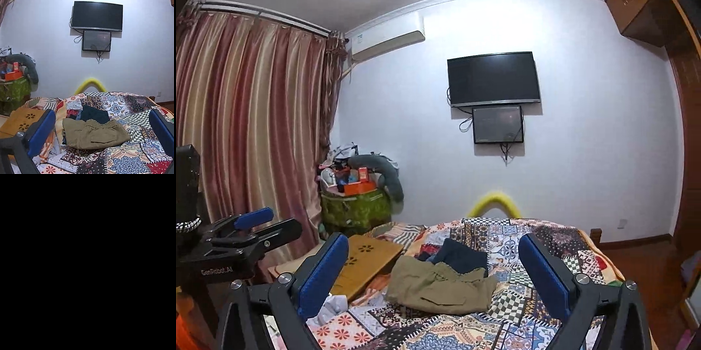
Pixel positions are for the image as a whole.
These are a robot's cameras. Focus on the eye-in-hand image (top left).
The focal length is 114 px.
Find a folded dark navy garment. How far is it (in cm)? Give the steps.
Position in the image: (95, 115)
Edges: (80, 112), (109, 118)
Size in pixels = √((109 − 80)² + (118 − 112)²) = 30 px
Real size ≈ 19.2 cm
Depth = focal length × real size ÷ size in pixels = 114 × 19.2 ÷ 30 = 73.0 cm
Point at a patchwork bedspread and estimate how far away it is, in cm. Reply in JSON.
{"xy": [120, 168], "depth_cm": 28.8}
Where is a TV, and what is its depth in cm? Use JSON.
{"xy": [96, 16], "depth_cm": 144.5}
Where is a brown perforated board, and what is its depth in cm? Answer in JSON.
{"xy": [22, 120], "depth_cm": 61.5}
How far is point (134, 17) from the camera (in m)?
1.579
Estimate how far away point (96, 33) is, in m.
1.500
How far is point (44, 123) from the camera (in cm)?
8.7
